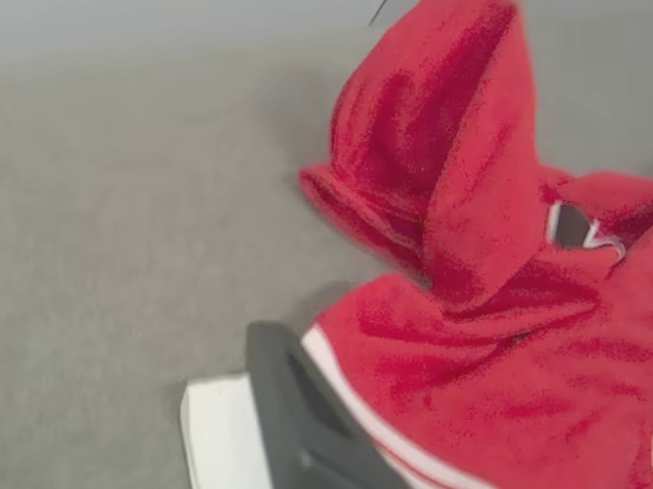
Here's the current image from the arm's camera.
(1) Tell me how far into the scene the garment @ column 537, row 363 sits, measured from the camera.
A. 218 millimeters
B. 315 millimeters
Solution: B.
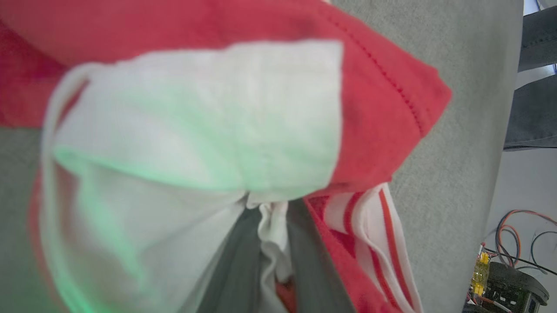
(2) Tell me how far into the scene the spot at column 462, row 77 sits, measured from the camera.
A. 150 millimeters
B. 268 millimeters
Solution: A.
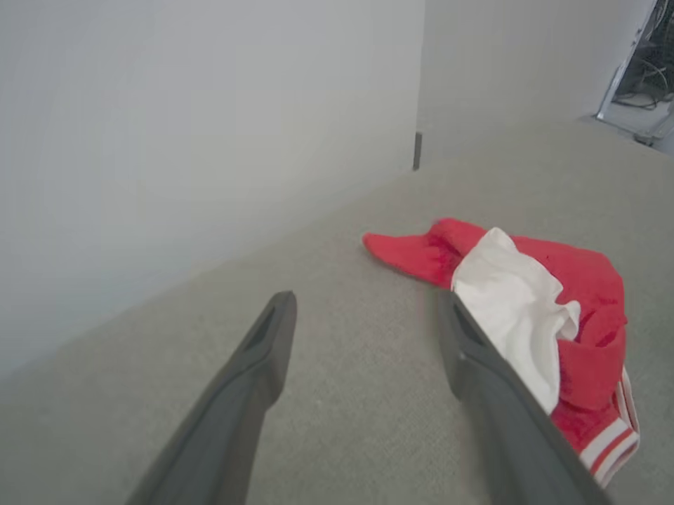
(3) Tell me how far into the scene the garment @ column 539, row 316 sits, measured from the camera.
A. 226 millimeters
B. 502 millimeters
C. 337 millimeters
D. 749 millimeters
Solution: A.
